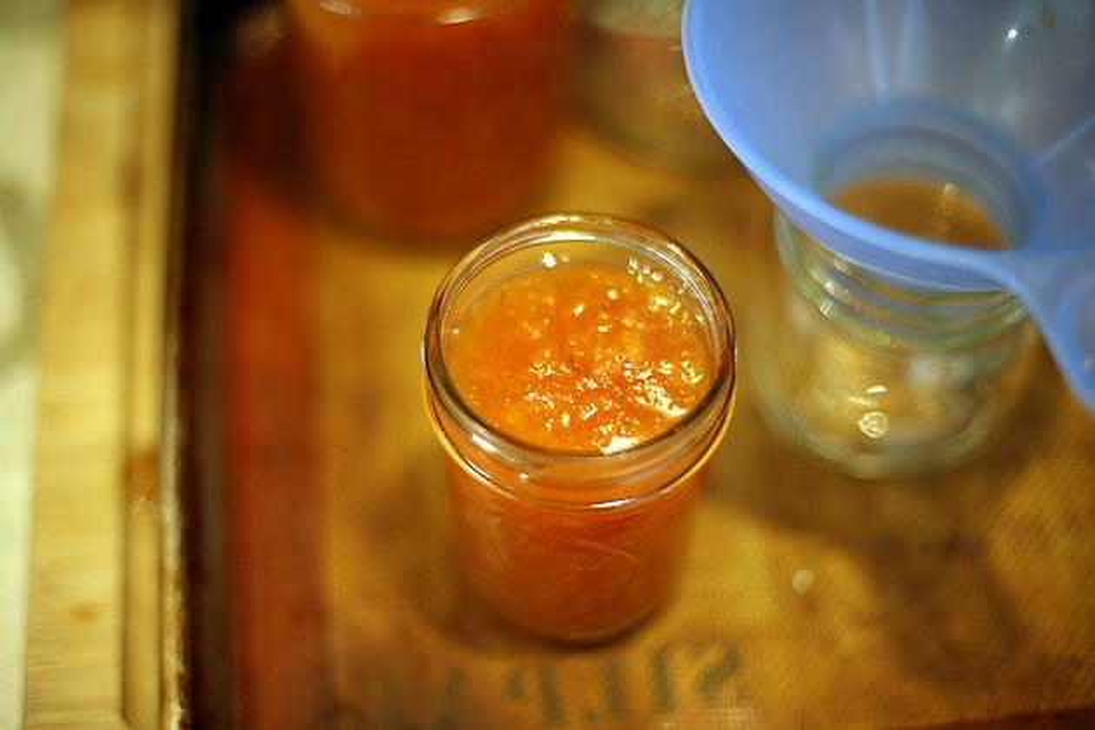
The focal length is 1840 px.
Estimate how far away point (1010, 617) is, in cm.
44.8
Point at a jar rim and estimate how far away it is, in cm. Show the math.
Pixel: (588, 461)
Edge pixels: (424, 332), (734, 381)
Size in pixels = √((734 − 424)² + (381 − 332)²) = 314 px
Actual size ≈ 7.0 cm
Distance = focal length × actual size / size in pixels = 1840 × 7.0 / 314 = 41.0 cm
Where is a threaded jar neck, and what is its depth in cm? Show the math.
Pixel: (892, 299)
Edge pixels: (784, 265), (1024, 322)
Size in pixels = √((1024 − 784)² + (322 − 265)²) = 247 px
Actual size ≈ 6.2 cm
Distance = focal length × actual size / size in pixels = 1840 × 6.2 / 247 = 46.2 cm
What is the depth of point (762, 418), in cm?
48.4
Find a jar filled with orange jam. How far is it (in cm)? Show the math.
Pixel: (576, 414)
Edge pixels: (569, 640), (583, 216)
Size in pixels = √((583 − 569)² + (640 − 216)²) = 424 px
Actual size ≈ 9.6 cm
Distance = focal length × actual size / size in pixels = 1840 × 9.6 / 424 = 41.7 cm
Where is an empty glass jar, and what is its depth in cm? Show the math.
Pixel: (885, 362)
Edge pixels: (753, 327), (1017, 397)
Size in pixels = √((1017 − 753)² + (397 − 327)²) = 273 px
Actual size ≈ 7.1 cm
Distance = focal length × actual size / size in pixels = 1840 × 7.1 / 273 = 47.9 cm
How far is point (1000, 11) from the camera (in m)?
0.450
